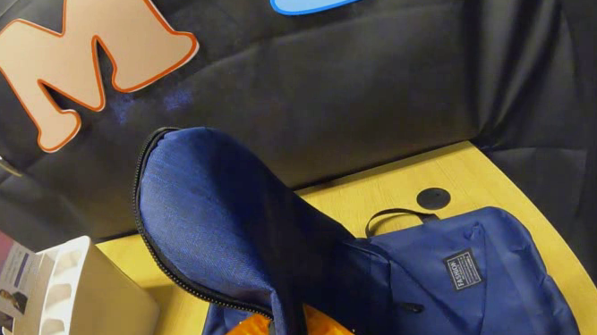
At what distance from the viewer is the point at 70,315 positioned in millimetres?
218

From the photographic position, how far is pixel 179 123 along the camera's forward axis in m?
0.432

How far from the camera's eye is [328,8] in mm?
335

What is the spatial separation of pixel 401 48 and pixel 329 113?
161mm

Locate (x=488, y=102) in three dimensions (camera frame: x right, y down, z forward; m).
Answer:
(0.344, -0.142, 0.427)

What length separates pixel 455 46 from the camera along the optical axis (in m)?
0.370

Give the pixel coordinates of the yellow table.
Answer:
(496,184)

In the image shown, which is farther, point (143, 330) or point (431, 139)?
point (431, 139)

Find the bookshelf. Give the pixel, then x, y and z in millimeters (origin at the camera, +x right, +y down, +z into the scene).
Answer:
[79,305], at (-280, 192, 241)

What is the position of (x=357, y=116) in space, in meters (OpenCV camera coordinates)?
(0.093, -0.092, 0.439)

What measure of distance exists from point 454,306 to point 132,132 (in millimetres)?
528

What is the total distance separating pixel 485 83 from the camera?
0.406 meters

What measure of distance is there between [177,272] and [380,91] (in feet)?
1.313

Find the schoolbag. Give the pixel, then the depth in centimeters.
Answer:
[481,305], 20.8 centimeters

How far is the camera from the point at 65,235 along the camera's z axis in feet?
1.668

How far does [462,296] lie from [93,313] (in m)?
0.449

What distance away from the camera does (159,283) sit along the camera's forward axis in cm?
47.2

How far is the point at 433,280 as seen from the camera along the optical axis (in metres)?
0.256

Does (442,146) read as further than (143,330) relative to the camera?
Yes

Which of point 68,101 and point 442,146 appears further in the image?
point 442,146
